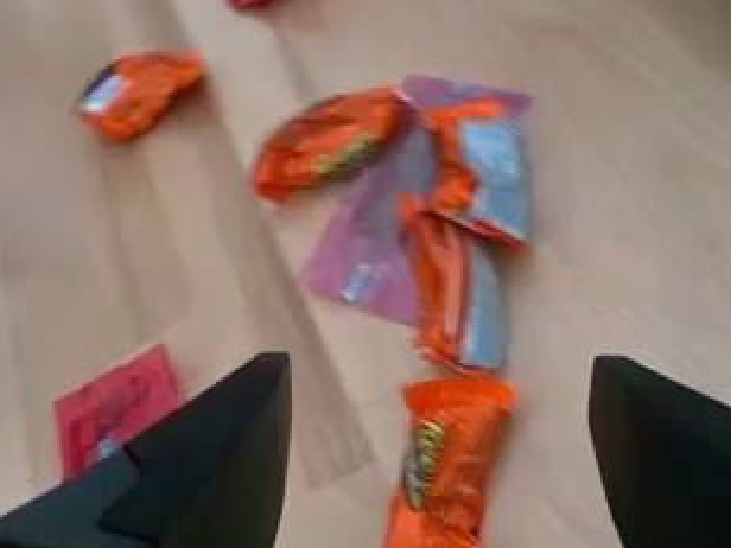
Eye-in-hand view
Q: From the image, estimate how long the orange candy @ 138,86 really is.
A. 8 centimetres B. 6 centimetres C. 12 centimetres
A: B. 6 centimetres
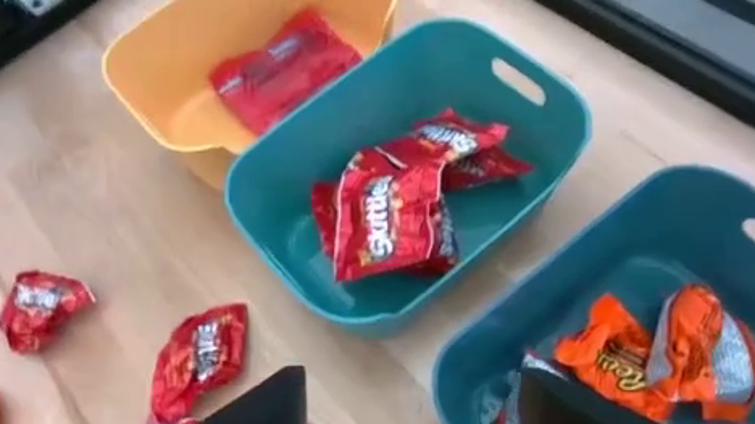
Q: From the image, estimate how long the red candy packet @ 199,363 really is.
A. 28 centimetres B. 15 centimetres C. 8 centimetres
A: C. 8 centimetres
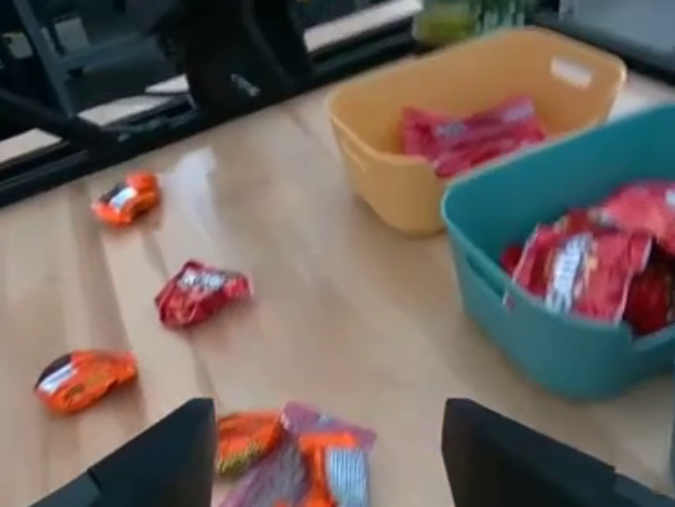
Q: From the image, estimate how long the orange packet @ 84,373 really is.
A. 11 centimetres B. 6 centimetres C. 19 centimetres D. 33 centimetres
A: B. 6 centimetres
